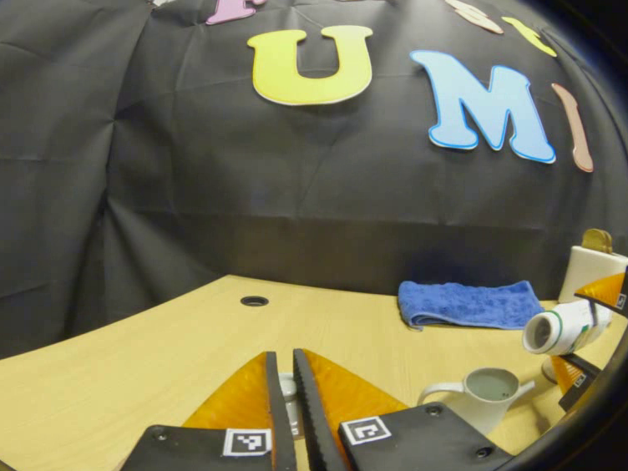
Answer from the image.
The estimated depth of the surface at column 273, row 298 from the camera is 0.528 metres.
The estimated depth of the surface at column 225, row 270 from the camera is 0.666 metres.
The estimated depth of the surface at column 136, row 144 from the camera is 0.589 metres.
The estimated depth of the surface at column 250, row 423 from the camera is 0.063 metres.
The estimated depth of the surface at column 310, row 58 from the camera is 0.547 metres.
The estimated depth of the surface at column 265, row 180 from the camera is 0.587 metres.
